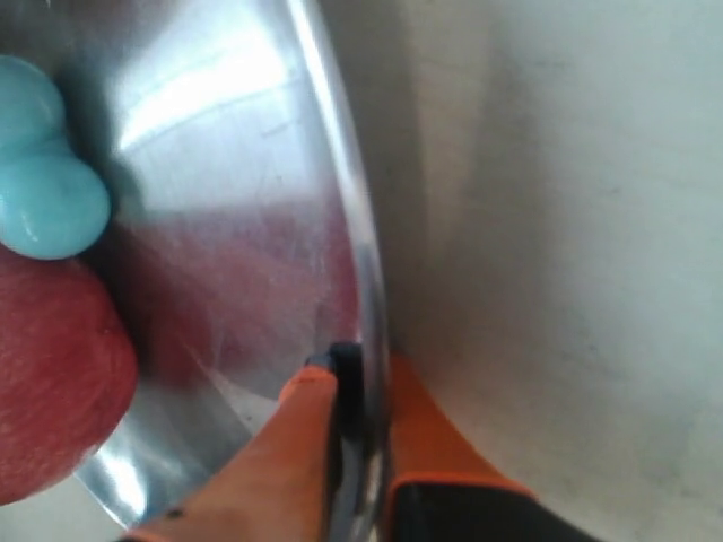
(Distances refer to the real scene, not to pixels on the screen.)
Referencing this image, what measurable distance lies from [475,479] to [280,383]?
76 millimetres

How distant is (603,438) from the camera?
0.098m

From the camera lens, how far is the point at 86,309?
0.482ft

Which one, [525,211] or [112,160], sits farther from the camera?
[112,160]

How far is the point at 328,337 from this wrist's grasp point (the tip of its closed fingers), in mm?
15

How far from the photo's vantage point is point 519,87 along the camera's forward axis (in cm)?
8.7

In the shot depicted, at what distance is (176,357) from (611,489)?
0.377ft

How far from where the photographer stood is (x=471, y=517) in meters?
0.064

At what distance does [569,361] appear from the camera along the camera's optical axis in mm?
97

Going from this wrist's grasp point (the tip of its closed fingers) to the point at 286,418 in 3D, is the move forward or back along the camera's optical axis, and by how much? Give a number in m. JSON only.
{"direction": "back", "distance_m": 0.032}

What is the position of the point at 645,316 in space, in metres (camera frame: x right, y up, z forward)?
(0.044, -0.011, 0.087)

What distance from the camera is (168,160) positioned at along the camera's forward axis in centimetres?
13.8

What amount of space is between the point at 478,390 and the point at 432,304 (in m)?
0.019

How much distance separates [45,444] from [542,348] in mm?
118

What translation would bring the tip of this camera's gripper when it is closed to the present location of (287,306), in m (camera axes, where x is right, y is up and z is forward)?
(-0.017, 0.018, 0.012)

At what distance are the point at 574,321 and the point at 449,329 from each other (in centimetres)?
2.5

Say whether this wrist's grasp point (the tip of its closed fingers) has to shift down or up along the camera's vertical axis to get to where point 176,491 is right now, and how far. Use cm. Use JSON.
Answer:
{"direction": "down", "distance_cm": 4.6}

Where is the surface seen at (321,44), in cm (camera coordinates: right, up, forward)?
(-0.7, 3.9, 10.8)

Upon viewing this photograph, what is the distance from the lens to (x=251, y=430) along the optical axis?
0.503 ft

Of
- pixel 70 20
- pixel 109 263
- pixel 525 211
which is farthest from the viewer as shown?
pixel 109 263

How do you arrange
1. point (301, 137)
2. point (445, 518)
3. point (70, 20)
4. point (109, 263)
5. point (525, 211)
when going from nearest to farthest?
point (445, 518) < point (525, 211) < point (301, 137) < point (70, 20) < point (109, 263)

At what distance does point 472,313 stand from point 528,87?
1.66 inches

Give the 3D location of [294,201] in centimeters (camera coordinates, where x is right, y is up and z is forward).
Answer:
(-1.4, 1.0, 12.2)

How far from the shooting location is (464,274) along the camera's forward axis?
0.341 ft

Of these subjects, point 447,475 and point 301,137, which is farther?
point 301,137

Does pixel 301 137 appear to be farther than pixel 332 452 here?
Yes

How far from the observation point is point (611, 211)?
0.278ft
